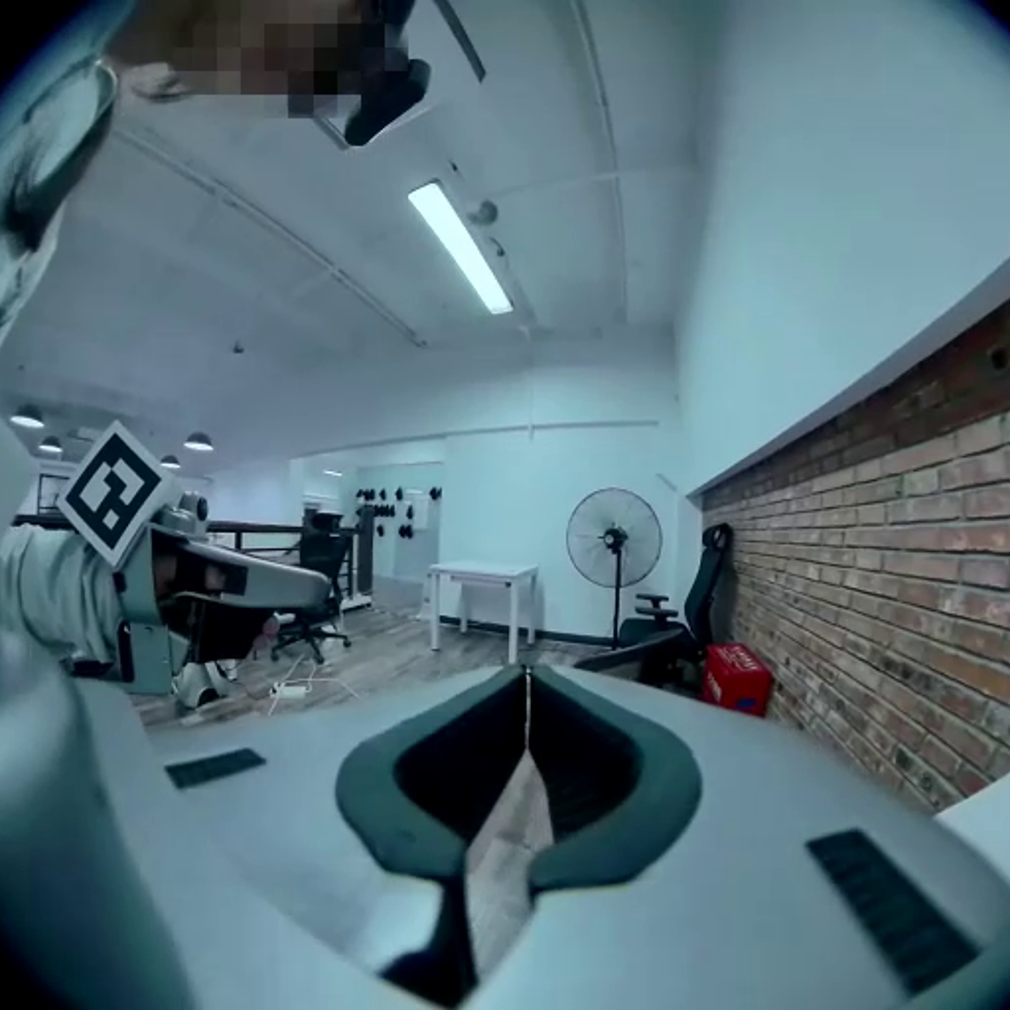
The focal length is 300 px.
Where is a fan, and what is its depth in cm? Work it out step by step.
Pixel: (616, 531)
Edges: (587, 578), (662, 541)
Apparent span = sqrt((662 - 587)^2 + (578 - 541)^2) = 84 px
Physical span ≈ 68.4 cm
Distance from the camera = focal length * physical span / apparent span = 300 * 68.4 / 84 = 244.3 cm
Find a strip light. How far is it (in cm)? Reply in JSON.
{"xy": [466, 253], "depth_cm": 153.5}
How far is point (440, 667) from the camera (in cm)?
210.2
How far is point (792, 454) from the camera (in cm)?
95.2
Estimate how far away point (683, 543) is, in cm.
239.1
